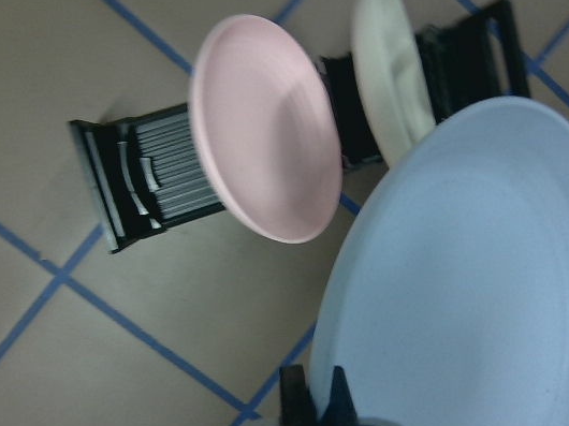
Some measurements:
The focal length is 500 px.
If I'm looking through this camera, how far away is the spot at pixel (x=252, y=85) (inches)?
16.6 in.
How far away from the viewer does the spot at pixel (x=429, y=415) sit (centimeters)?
21.1 cm.
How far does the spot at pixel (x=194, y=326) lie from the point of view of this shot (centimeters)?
51.8 cm.
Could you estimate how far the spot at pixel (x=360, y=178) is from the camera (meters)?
0.526 m.
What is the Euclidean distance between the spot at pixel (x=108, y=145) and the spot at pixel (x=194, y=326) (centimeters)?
20.7 cm.
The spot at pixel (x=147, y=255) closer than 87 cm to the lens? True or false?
True.
